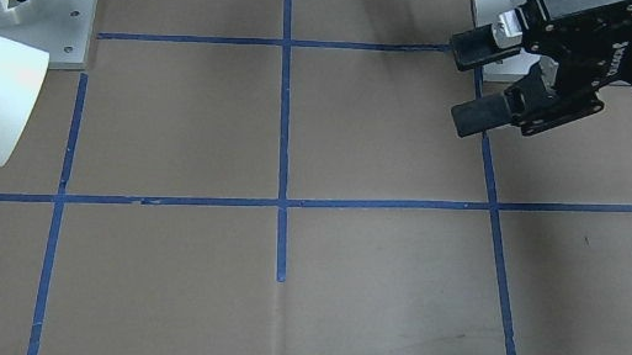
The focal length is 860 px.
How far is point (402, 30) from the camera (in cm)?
110.2
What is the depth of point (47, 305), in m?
0.895
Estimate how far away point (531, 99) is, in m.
0.567
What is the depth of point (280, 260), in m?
0.934
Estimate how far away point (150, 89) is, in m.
1.039
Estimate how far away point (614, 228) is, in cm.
97.5
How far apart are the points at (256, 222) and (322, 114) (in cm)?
17.3
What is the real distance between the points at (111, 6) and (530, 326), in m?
0.667
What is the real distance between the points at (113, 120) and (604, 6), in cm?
68.8
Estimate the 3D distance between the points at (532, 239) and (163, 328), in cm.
41.5
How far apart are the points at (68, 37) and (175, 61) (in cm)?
13.6
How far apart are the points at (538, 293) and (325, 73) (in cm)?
38.6
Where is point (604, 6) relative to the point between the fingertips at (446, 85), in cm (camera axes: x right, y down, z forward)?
8.0, -2.9, -6.6
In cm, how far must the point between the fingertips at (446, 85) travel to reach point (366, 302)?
39.9
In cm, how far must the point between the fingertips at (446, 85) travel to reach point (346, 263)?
41.3
